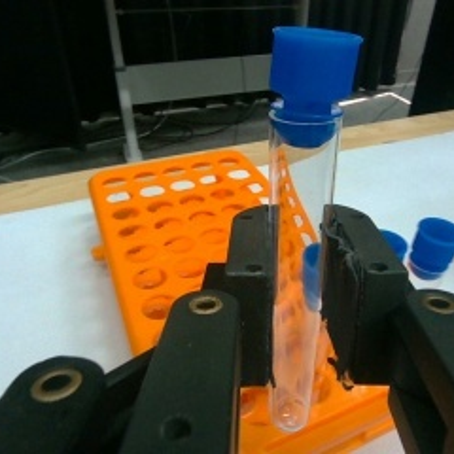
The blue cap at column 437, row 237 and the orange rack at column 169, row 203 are 18.7 centimetres apart.
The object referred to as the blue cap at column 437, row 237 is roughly 2.1 centimetres long.
